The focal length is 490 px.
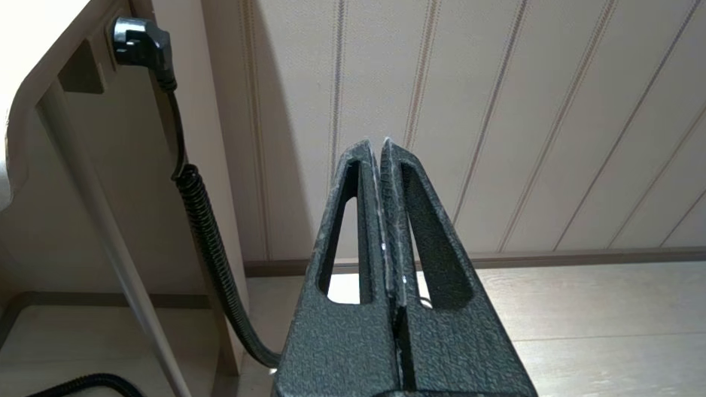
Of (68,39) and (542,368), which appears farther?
(542,368)

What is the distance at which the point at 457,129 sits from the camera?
0.775 meters

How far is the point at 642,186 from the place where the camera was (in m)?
0.923

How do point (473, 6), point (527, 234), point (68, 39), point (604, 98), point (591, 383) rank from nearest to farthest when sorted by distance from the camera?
point (68, 39) → point (473, 6) → point (604, 98) → point (591, 383) → point (527, 234)

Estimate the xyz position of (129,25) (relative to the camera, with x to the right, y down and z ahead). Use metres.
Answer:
(-0.163, -0.127, 0.341)

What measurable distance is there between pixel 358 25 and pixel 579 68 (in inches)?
13.08

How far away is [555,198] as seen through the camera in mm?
932

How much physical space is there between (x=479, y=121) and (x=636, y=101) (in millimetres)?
243

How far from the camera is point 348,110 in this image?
724 millimetres

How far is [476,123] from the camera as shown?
76.9 centimetres

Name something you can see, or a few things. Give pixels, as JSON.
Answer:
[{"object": "cable", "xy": [199, 201]}]

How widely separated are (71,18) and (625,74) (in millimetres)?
718

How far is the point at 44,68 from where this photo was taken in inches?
10.38

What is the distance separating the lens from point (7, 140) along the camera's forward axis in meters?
0.243

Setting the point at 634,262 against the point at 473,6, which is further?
the point at 634,262

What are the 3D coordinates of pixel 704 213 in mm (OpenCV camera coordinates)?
(715, 30, 1006)

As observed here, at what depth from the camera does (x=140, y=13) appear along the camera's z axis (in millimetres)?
370

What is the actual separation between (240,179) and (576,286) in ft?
2.463
